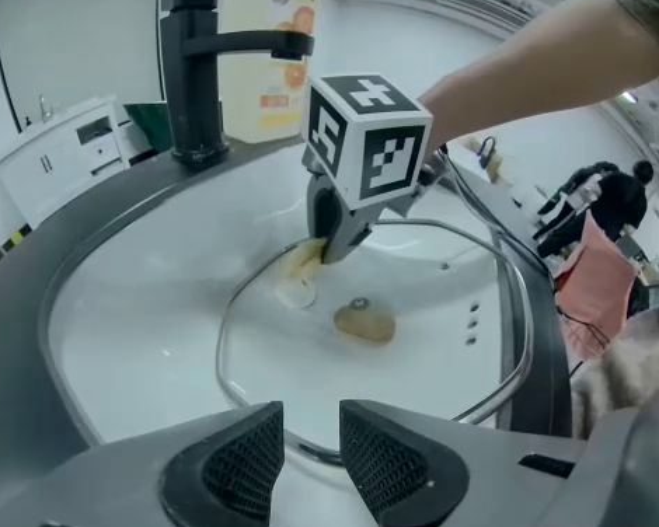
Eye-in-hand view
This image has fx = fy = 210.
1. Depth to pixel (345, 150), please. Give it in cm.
13.7 centimeters
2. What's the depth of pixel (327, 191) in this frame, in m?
0.236 meters
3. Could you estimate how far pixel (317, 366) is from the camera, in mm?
205 millimeters
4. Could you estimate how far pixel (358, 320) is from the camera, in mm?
229 millimeters
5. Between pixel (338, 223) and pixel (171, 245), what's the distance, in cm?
17.6 centimeters
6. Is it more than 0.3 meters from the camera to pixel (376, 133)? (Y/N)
N
